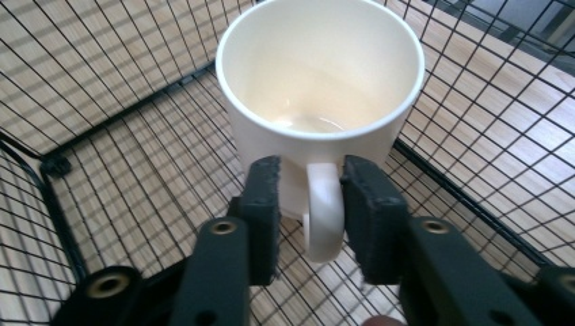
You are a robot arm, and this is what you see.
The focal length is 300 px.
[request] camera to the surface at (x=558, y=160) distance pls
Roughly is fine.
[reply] ~19 centimeters
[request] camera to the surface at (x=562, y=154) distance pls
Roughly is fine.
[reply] ~19 centimeters
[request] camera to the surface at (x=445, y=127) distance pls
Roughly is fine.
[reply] ~21 centimeters
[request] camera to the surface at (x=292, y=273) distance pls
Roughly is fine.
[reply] ~16 centimeters
